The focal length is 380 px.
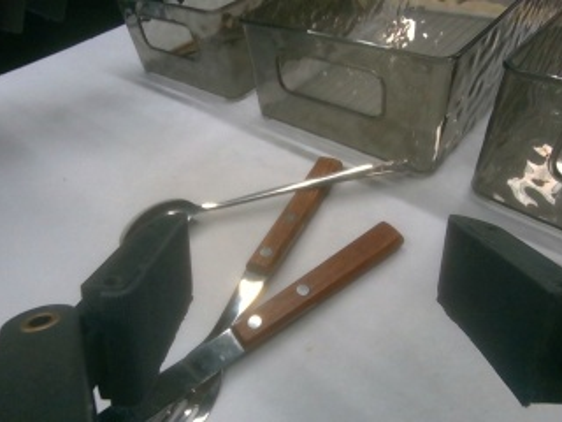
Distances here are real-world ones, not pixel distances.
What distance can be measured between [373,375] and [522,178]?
124 millimetres

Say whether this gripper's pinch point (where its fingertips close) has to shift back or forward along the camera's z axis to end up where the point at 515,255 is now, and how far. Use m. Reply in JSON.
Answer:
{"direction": "back", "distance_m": 0.035}

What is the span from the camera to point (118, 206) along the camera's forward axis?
260 millimetres

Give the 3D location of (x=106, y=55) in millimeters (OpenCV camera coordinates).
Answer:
(-208, -185, 452)

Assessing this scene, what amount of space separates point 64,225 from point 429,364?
23.4 centimetres

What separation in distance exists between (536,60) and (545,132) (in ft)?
0.172

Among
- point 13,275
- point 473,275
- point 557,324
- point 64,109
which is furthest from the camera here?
point 64,109

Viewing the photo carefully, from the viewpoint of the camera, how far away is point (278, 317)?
0.172 metres

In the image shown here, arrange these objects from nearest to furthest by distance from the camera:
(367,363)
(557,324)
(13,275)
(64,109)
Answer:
1. (557,324)
2. (367,363)
3. (13,275)
4. (64,109)

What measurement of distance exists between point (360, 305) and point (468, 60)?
0.138 metres

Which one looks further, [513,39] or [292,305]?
[513,39]

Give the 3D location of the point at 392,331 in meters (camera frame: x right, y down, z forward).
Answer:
(0.051, 0.055, 0.173)

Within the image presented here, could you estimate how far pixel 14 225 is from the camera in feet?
0.853

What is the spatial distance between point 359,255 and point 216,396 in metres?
0.092

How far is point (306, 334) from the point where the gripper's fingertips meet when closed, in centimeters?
8.3

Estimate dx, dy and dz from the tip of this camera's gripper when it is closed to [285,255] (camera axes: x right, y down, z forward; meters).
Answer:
(-0.006, 0.018, 0.095)

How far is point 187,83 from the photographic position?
0.369m

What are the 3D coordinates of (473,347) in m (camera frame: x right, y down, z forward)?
(0.083, 0.059, 0.164)

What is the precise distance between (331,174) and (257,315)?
0.102 metres

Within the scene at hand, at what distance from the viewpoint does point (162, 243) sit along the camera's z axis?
82 millimetres

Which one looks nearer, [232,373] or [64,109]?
[232,373]

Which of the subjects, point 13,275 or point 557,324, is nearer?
point 557,324

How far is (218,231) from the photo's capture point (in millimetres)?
231

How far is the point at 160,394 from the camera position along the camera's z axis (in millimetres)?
155

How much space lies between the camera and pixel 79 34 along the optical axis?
573 millimetres

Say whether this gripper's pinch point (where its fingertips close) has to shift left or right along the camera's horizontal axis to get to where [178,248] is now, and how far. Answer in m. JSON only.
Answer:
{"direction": "left", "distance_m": 0.033}

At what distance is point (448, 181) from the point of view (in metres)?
0.234
